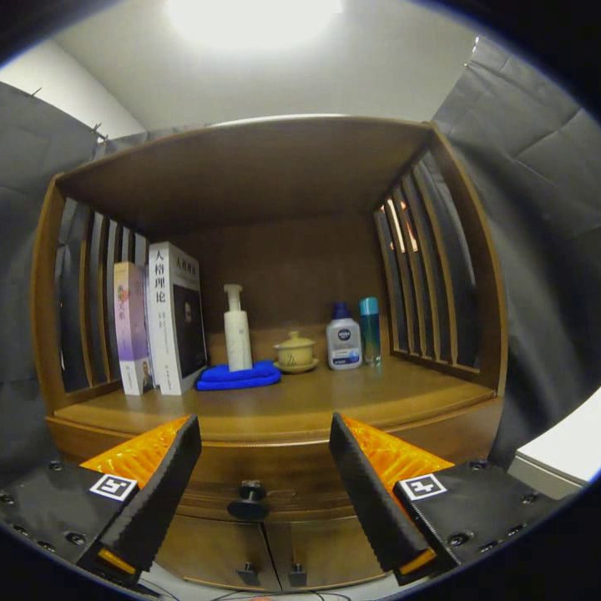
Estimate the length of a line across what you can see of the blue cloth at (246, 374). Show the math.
Actual size: about 13.0 cm
Edge pixels: (198, 379), (279, 372)
Size in the image = sqrt((279 - 198)^2 + (379 - 372)^2) = 81 px
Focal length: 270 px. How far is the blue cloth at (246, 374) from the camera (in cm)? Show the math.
Distance = focal length * actual size / size in the image = 270 * 13.0 / 81 = 43.3 cm
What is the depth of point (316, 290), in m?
0.583
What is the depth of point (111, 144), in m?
1.111
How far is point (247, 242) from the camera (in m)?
0.602
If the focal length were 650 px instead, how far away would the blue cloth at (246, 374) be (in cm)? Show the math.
Distance = focal length * actual size / size in the image = 650 * 13.0 / 81 = 104.3 cm
